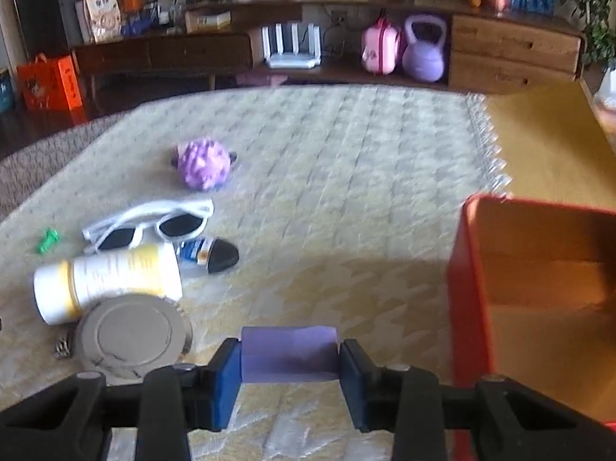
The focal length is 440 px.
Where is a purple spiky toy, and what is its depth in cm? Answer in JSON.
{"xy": [204, 164], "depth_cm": 41.2}
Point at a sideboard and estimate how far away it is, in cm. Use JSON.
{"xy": [331, 41], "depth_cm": 189.6}
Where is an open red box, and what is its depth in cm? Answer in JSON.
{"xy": [595, 310], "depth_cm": 27.7}
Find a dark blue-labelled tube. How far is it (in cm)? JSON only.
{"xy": [209, 255], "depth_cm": 33.7}
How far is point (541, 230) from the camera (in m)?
0.29
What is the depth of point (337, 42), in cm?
189.3
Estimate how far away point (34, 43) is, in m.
2.18
